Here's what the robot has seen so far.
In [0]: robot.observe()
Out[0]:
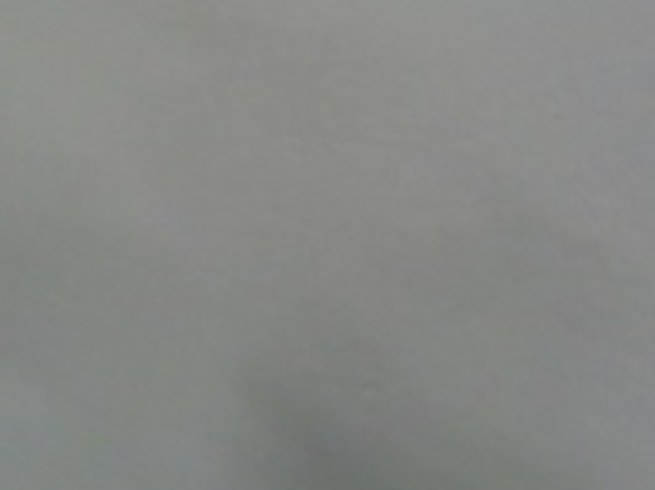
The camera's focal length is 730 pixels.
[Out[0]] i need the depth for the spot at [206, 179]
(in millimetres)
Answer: 183 mm
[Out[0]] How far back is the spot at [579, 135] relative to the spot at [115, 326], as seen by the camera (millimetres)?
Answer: 33 mm
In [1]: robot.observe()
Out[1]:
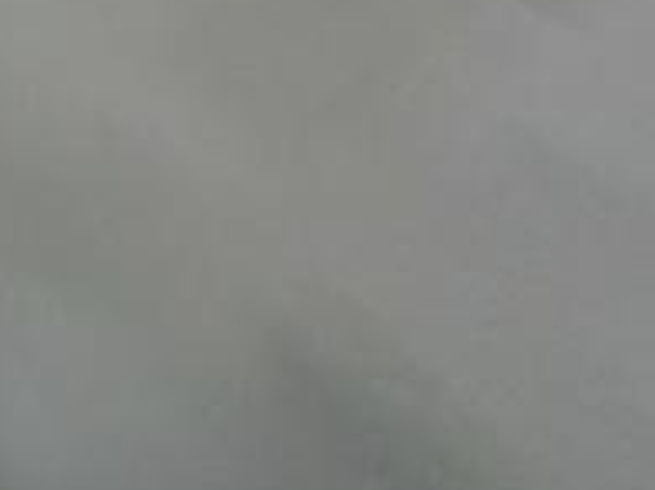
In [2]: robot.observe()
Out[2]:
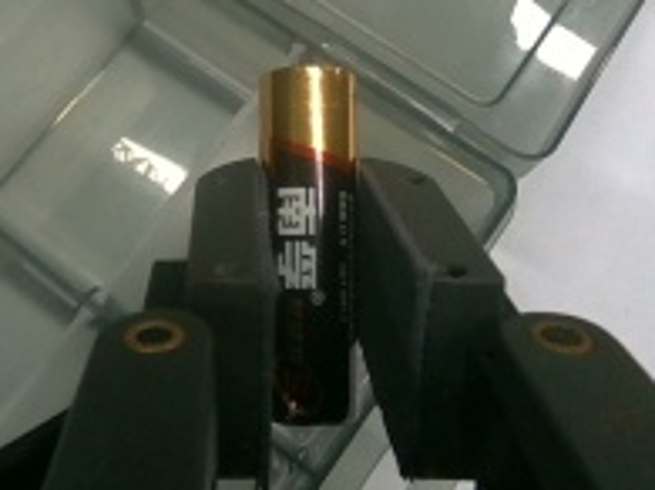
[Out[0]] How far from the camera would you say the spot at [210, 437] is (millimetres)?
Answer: 156 mm
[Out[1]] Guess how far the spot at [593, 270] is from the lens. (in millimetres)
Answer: 181 mm
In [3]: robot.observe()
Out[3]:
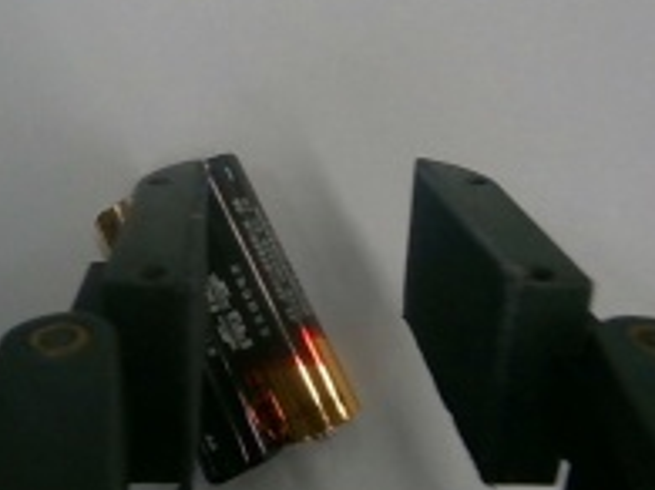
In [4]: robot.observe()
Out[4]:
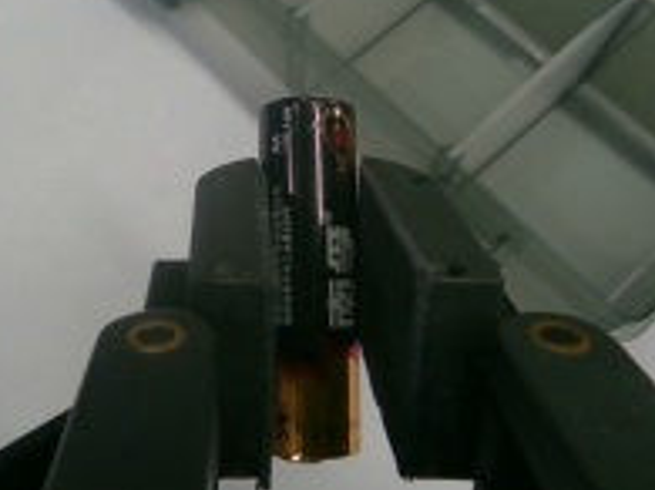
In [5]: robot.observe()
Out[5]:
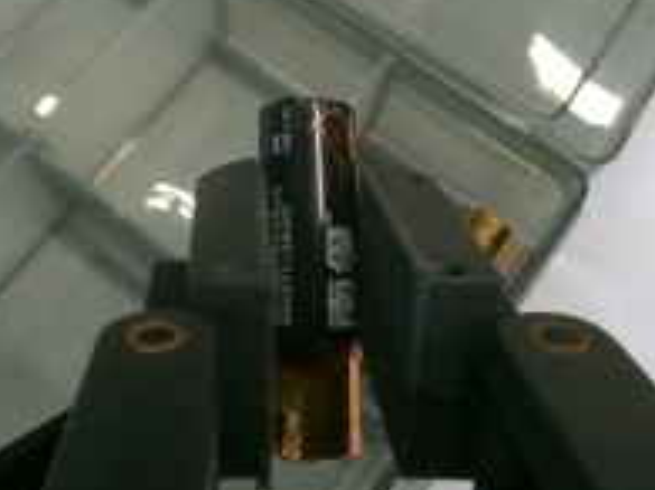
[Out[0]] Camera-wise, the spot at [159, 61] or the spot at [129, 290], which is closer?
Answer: the spot at [129, 290]
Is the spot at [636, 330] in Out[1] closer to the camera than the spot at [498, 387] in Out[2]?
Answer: nope
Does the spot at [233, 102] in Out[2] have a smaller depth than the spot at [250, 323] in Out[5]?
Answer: nope
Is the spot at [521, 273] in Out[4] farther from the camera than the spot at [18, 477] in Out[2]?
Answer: yep
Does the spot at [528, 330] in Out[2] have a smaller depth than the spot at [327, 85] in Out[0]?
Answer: yep
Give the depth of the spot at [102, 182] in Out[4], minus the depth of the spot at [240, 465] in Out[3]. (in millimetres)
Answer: 76 mm
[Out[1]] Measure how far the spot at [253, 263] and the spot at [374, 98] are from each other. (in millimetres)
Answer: 55 mm
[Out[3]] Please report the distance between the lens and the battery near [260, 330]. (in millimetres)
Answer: 122 mm
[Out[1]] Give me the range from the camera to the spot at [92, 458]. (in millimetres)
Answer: 155 mm
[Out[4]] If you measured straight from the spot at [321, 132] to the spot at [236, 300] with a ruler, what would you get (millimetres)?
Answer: 33 mm
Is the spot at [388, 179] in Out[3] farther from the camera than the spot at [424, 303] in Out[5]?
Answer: yep
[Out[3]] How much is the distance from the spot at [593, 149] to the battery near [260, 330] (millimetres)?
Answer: 71 mm
